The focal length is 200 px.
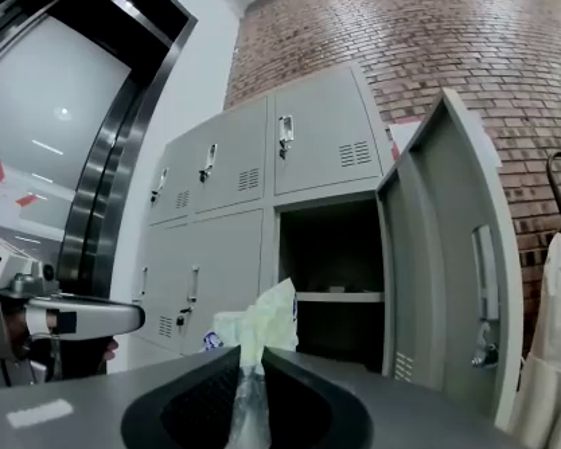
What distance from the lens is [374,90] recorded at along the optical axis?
3.224 ft

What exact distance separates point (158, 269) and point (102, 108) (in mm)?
976

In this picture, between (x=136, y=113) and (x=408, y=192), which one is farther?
(x=136, y=113)

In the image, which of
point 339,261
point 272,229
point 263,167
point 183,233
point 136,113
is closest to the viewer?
point 272,229

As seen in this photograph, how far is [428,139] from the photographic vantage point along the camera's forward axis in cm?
24.2

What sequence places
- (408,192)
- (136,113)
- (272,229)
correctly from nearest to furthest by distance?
(408,192) < (272,229) < (136,113)

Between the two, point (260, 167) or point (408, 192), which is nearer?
point (408, 192)

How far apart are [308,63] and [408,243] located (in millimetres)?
1501

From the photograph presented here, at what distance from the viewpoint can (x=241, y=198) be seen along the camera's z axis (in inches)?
22.46

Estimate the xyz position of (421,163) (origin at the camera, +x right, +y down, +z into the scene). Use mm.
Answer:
(204, -92, 265)

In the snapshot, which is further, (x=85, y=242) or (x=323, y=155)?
(x=85, y=242)

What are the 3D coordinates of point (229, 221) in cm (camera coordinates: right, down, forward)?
(-14.4, -1.1, 56.3)

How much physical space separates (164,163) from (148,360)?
32.91 inches

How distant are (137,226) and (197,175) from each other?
0.359 metres

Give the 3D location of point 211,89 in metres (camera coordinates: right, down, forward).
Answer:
(-0.501, -1.053, 1.384)

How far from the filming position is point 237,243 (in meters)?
0.525

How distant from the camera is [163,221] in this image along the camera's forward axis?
0.708 meters

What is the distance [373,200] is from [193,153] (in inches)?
26.65

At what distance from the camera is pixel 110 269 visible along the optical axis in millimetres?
602

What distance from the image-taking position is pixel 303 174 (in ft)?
1.677

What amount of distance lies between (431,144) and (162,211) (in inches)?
32.78

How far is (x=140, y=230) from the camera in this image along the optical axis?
75.6 centimetres

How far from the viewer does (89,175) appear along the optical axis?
0.722 m
